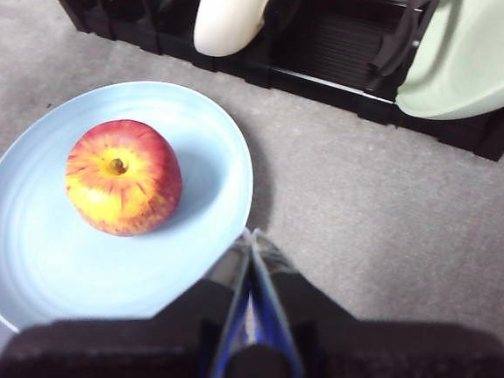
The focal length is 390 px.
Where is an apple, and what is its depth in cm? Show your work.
Position in the image: (123, 172)
Edges: (88, 130), (158, 225)
Span in pixels = sqrt((158 - 88)**2 + (225 - 130)**2) = 118 px
Real span ~ 7.4 cm
Depth = focal length * real span / span in pixels = 390 * 7.4 / 118 = 24.5 cm
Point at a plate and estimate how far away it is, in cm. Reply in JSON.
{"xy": [46, 267], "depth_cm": 27.8}
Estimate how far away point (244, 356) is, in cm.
6.4
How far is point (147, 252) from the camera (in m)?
0.28
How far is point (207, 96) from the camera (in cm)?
34.5
